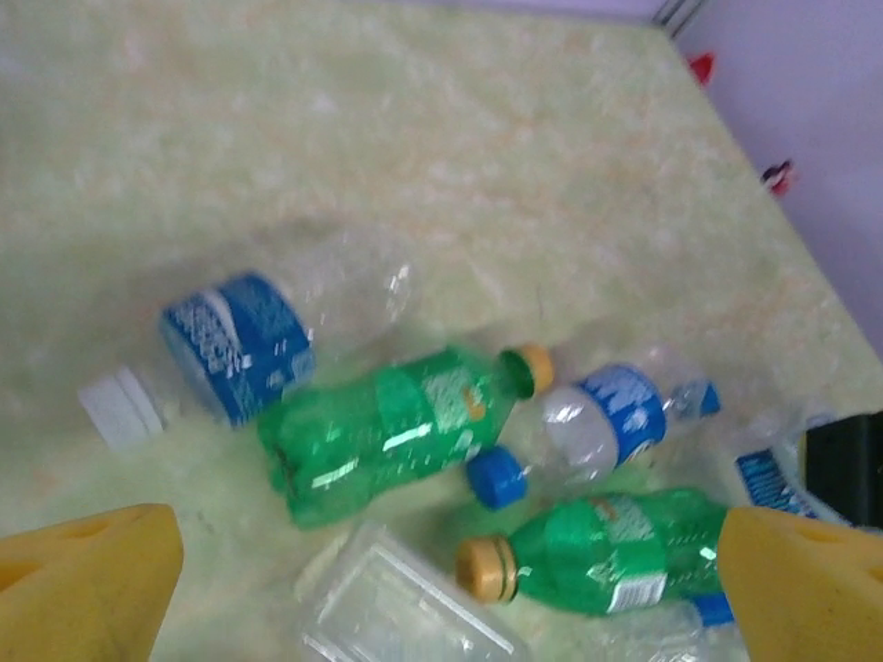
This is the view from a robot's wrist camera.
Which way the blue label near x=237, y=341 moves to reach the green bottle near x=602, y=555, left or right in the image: right.
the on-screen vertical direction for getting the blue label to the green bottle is down
